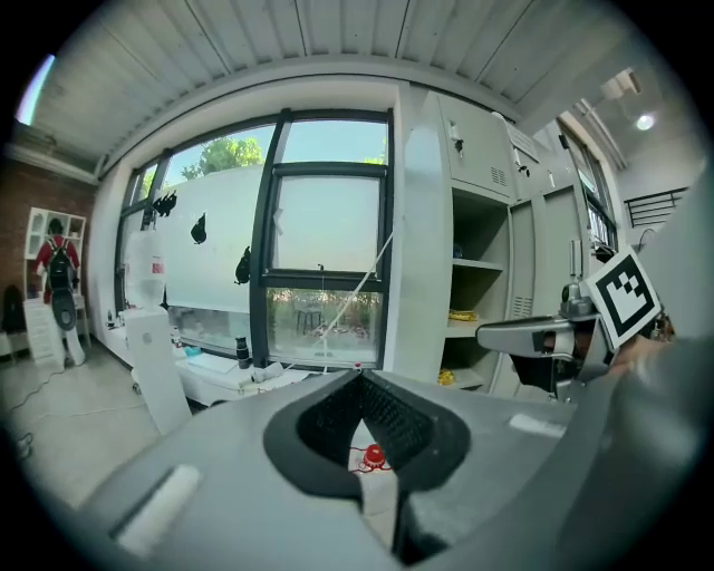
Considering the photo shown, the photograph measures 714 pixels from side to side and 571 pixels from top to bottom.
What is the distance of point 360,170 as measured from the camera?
1065 mm

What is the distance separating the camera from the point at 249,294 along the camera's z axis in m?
1.053

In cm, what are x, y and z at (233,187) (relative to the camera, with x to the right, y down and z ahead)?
(-103.2, -82.6, 108.1)

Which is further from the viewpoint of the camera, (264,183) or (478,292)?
(264,183)

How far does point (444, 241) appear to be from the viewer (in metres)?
0.430

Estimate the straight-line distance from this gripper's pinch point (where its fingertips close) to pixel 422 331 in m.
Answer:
0.497

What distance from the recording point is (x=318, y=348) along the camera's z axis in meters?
1.199

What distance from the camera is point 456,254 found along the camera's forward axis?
55.0 cm

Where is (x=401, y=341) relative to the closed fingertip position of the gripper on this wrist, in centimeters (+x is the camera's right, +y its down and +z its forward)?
(19.7, 21.0, 66.9)

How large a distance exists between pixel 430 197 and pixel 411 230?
20.8cm

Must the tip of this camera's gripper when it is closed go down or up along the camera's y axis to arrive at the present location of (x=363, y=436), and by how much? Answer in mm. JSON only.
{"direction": "down", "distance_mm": 543}

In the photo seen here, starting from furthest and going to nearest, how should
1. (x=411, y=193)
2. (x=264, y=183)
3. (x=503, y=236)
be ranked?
(x=264, y=183), (x=411, y=193), (x=503, y=236)

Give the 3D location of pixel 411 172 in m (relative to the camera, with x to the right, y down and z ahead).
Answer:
(0.251, -0.555, 0.696)

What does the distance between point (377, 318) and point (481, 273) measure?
0.749 m

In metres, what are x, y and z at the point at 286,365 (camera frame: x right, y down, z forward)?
(-0.542, 0.583, 1.137)

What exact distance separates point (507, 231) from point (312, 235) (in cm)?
108.7

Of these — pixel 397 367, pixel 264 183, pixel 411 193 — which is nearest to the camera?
pixel 411 193

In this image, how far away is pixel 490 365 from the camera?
505mm

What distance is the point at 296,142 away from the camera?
1.099 metres

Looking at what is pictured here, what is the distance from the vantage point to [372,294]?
118.2 centimetres

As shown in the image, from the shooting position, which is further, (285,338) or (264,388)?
(285,338)

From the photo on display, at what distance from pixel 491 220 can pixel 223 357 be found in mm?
1912

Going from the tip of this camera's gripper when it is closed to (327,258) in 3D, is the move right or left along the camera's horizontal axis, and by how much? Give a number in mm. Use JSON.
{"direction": "left", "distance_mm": 223}

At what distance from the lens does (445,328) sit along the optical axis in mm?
442

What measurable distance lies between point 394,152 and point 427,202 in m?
0.870

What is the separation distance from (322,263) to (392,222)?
0.552 meters

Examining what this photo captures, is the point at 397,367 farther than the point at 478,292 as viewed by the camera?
Yes
